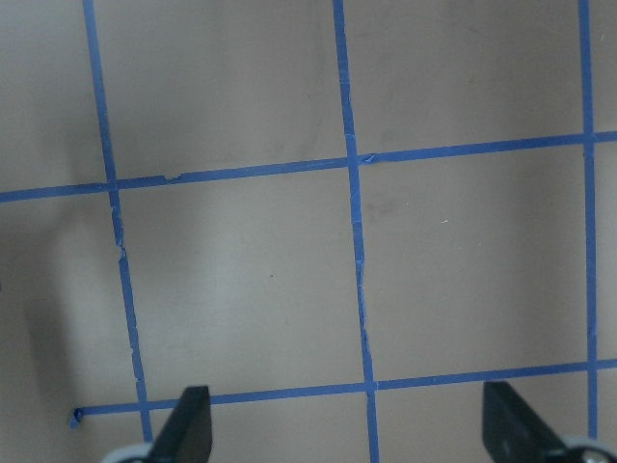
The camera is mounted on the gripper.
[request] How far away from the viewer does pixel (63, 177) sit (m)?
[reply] 0.450 m
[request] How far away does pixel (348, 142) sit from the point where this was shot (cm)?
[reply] 44.5 cm
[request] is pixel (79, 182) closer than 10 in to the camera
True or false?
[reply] false
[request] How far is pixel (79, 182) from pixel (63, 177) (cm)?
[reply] 1.7 cm
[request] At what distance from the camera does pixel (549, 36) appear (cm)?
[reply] 43.0 cm
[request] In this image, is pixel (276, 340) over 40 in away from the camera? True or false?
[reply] false
